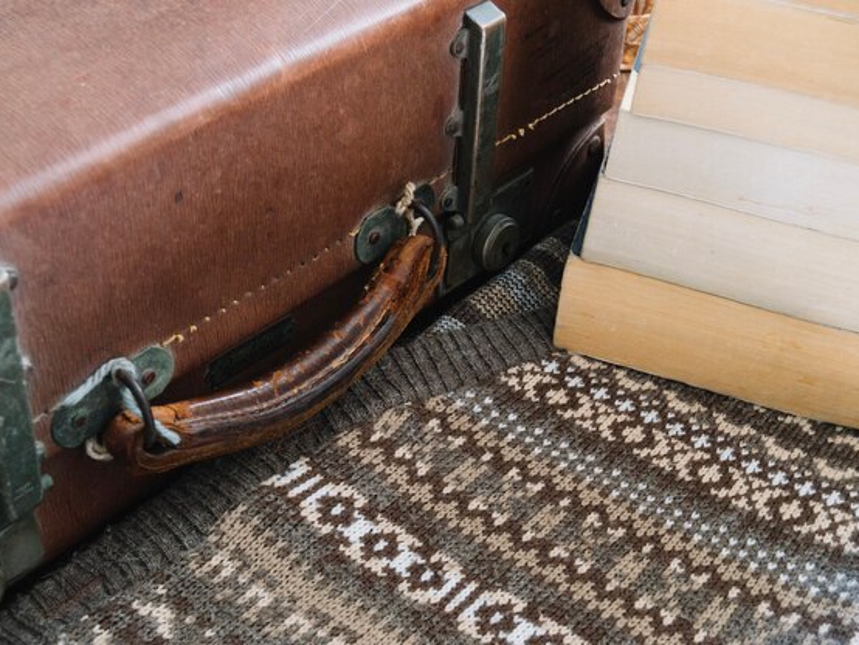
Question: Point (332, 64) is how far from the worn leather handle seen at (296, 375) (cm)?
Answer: Close to 10.6 cm.

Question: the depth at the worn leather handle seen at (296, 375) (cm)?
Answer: 66.8 cm.

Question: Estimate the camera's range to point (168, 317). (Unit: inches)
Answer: The camera is 25.3 in from point (168, 317).

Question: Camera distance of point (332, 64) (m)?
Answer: It's about 0.650 m away.

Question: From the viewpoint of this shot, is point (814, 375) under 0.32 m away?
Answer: no

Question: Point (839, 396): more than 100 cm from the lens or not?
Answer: no

